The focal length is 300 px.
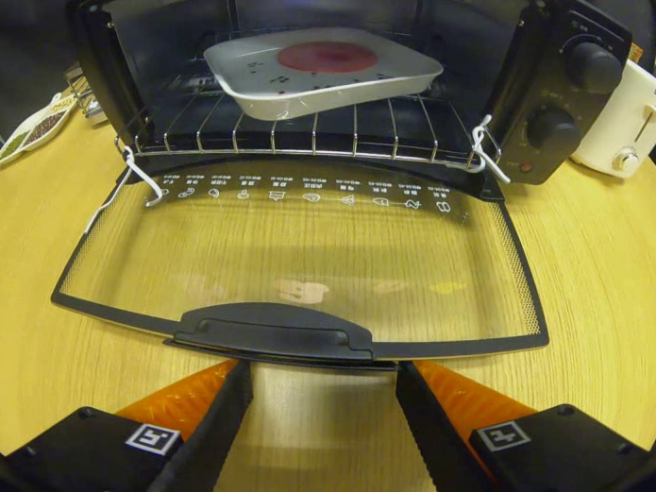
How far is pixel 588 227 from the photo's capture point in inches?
8.10

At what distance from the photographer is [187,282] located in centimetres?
17.8

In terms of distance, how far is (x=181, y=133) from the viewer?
195 millimetres

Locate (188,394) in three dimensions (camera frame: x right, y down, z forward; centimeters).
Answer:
(-5.8, 7.1, 10.2)

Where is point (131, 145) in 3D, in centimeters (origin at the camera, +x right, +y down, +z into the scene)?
(-15.7, -9.0, 19.2)

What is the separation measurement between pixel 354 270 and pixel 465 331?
8.1cm

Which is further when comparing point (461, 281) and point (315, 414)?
point (461, 281)

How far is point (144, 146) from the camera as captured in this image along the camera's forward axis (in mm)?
198

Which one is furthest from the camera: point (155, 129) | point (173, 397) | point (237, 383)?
point (155, 129)

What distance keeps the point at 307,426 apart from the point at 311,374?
1.34 inches

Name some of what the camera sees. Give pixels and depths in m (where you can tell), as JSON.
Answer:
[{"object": "wire rack", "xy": [301, 139]}, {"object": "black toaster oven", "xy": [556, 94], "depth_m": 0.125}, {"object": "white pop-up toaster", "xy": [627, 127]}, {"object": "white dish", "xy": [320, 80], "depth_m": 0.191}, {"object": "small packet", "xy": [35, 127]}]

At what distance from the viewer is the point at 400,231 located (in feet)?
0.664

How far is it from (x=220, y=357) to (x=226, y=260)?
7.1 centimetres

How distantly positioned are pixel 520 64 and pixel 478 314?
17.6cm

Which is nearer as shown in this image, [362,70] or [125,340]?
[125,340]

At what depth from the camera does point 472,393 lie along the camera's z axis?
10.0cm

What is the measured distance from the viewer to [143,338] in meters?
0.156

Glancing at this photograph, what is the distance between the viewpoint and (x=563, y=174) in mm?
244
